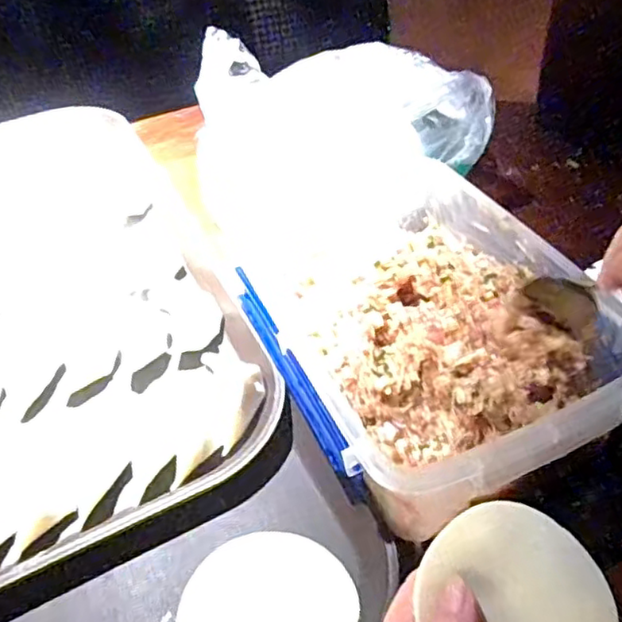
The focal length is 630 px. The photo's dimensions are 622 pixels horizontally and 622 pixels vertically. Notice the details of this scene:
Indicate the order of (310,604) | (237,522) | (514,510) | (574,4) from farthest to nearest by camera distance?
(574,4)
(237,522)
(310,604)
(514,510)

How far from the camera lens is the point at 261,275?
46.9cm

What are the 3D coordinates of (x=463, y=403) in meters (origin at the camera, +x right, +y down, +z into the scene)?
(0.082, 0.049, 0.332)

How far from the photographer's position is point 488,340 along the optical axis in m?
0.360

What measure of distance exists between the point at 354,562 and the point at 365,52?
42.6 centimetres

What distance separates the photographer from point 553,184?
0.575m

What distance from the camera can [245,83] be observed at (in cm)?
55.1

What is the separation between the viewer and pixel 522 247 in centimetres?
39.6

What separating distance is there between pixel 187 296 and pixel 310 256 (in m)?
0.097

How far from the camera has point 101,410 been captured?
408 millimetres

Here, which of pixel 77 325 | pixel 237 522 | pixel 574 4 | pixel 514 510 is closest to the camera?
pixel 514 510

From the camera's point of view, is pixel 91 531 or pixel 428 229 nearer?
pixel 91 531

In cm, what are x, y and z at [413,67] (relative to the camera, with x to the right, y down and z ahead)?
(9.0, -21.3, 54.3)

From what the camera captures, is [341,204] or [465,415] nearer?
[465,415]

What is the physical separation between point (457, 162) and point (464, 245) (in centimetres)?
11.7

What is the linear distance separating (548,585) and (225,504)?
0.611 feet

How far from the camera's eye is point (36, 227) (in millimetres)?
566

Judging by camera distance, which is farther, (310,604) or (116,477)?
(116,477)

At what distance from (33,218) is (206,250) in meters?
0.188

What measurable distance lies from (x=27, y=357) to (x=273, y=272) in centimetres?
18.1

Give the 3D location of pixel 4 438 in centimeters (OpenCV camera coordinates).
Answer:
(-19.1, 7.9, 40.5)

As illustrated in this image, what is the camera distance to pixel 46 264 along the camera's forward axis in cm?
51.8

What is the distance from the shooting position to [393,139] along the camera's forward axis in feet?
1.812
